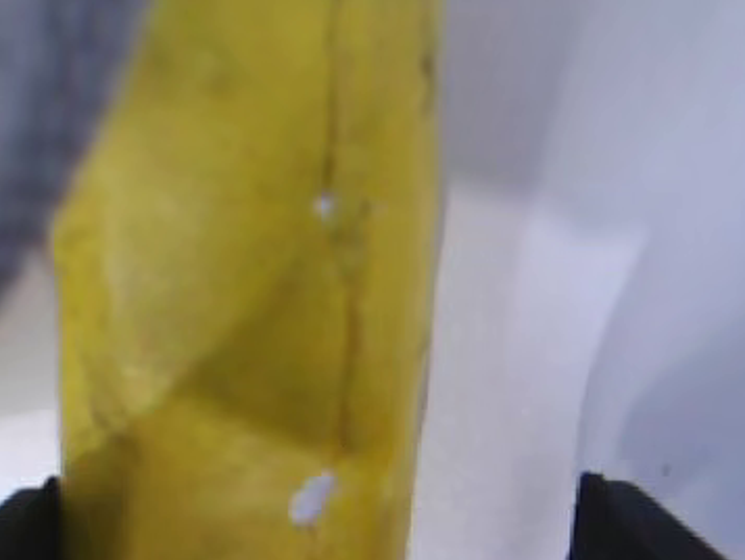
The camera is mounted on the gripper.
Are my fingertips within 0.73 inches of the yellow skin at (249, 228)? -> no
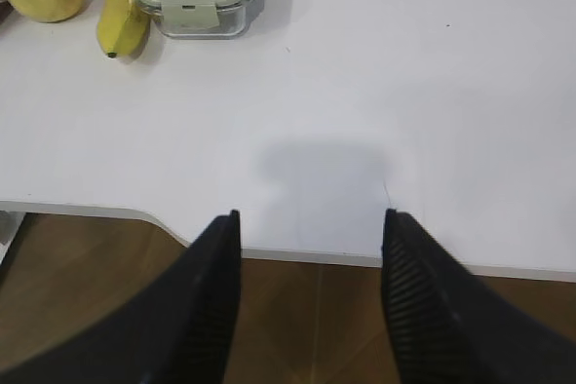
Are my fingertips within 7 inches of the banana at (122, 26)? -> no
